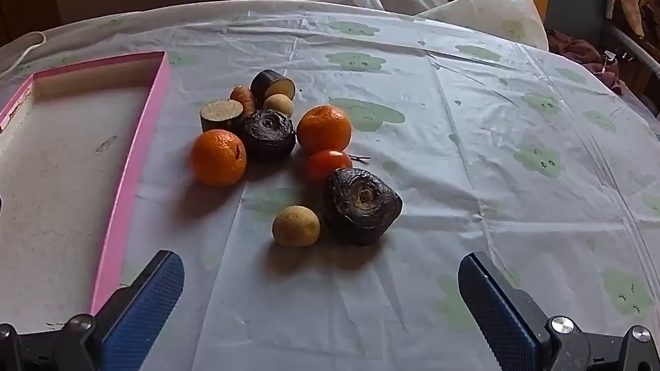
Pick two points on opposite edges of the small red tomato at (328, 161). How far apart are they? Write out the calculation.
Actual size: about 2.8 cm
Edges: (306, 174), (344, 153)
Apparent size = sqrt((344 - 306)^2 + (174 - 153)^2) = 43 px
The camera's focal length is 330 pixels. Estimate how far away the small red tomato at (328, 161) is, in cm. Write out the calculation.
Depth = focal length * actual size / apparent size = 330 * 2.8 / 43 = 21.5 cm
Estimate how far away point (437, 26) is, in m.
0.477
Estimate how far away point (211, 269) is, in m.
0.176
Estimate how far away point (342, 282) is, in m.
0.176
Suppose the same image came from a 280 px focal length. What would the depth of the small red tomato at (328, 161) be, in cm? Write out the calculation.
Depth = focal length * actual size / apparent size = 280 * 2.8 / 43 = 18.2 cm
